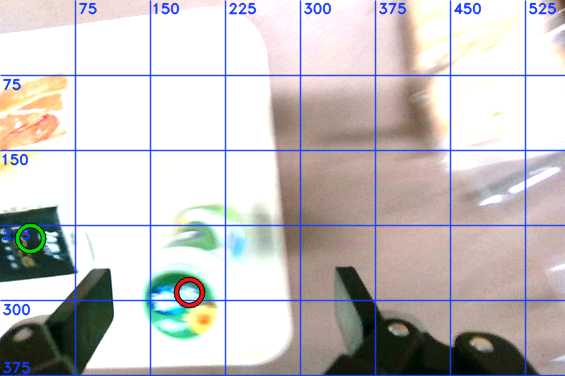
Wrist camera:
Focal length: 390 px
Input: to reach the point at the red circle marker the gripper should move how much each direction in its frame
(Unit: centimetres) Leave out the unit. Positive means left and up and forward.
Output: [1.9, -2.1, 2.1]
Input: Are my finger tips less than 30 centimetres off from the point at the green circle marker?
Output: yes
